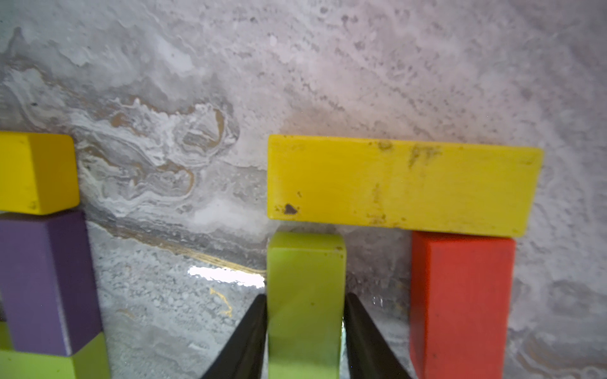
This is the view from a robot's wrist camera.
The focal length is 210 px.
Prompt: the move, not forward, that aims the claw at the long scuffed yellow block near [401, 183] (mm)?
Response: Right by 32 mm; up by 56 mm

Prompt: how far is the red block near [460, 295] away from the gripper tips
Answer in mm.
Response: 60 mm

Prompt: How far from the camera would you say the long scuffed yellow block near [401, 183] is (mm)?
Response: 72 mm

